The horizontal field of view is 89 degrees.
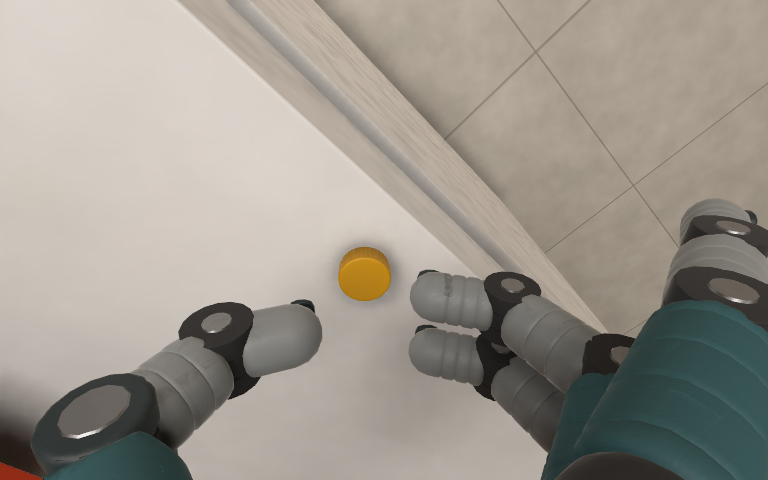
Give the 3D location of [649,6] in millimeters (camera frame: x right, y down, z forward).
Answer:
(627, -552, 922)

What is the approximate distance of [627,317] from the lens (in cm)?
137.3

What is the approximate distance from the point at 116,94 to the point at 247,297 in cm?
11.5

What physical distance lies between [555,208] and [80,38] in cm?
118.5

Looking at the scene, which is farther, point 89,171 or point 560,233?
point 560,233

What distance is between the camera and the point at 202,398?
3.89 inches

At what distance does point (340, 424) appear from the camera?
275mm

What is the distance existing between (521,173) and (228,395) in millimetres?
1109

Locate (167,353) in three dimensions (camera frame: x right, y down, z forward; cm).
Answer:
(-5.6, 3.0, 10.1)

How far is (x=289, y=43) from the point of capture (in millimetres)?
233

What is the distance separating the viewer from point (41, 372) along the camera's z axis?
0.240 meters

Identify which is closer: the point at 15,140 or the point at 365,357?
the point at 15,140

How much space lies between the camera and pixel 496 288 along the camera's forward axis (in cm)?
11.2

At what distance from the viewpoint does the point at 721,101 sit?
1034mm

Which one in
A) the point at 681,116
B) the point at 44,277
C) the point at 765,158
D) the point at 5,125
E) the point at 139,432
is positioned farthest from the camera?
the point at 765,158

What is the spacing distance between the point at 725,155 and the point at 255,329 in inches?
56.59

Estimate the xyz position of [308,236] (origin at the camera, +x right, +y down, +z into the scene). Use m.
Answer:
(-0.040, -0.002, 0.204)

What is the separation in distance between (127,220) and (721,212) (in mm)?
236

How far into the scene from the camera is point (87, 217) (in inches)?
7.63

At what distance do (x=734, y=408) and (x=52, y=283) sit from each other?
0.275 m

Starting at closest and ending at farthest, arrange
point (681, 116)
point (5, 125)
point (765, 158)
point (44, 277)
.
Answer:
point (5, 125) < point (44, 277) < point (681, 116) < point (765, 158)

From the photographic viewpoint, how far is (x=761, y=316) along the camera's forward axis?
2.50 inches
